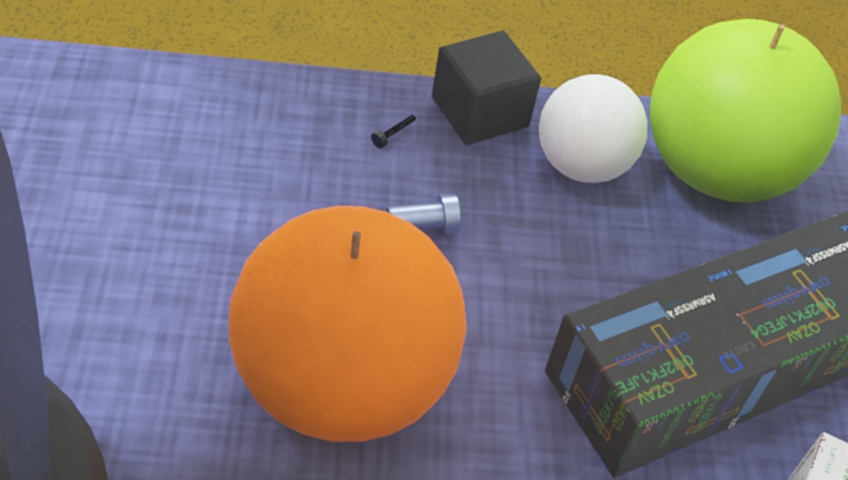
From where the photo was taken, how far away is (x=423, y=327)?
0.341 metres

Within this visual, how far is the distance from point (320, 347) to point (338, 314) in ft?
0.036

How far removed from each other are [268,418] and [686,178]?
0.188 meters

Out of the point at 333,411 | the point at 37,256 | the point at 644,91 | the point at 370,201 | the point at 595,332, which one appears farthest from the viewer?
the point at 644,91

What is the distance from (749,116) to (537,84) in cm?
8.7

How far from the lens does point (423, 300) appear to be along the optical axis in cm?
34.2

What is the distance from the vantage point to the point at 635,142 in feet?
1.451

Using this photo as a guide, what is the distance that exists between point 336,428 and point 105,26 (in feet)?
3.742

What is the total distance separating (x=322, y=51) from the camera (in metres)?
1.396

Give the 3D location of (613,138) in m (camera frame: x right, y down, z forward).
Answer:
(0.072, -0.039, 0.436)

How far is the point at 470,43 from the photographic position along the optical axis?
46.7 cm

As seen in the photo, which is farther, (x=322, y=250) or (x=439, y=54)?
(x=439, y=54)

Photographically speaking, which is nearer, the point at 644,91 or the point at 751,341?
the point at 751,341

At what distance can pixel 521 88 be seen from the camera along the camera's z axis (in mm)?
460

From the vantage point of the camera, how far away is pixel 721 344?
378mm

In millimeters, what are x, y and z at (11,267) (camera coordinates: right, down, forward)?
(-94, 6, 262)

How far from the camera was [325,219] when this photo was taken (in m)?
0.355
